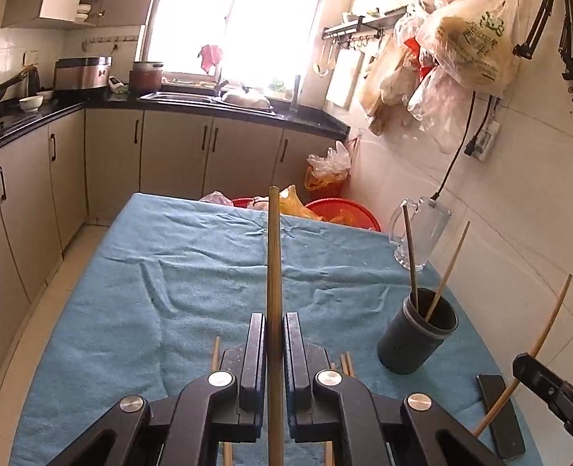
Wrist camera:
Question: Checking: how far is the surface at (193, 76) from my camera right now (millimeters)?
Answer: The depth is 1725 millimeters.

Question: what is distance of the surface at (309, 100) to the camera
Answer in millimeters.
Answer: Its depth is about 1836 millimeters.

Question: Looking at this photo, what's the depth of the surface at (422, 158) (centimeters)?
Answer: Roughly 88.7 centimeters from the viewpoint.

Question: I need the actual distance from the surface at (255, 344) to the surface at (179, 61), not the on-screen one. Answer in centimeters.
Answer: Looks like 211.0 centimeters.

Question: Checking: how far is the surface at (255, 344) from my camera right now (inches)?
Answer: About 3.9 inches.

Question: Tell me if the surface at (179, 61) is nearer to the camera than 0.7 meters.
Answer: No

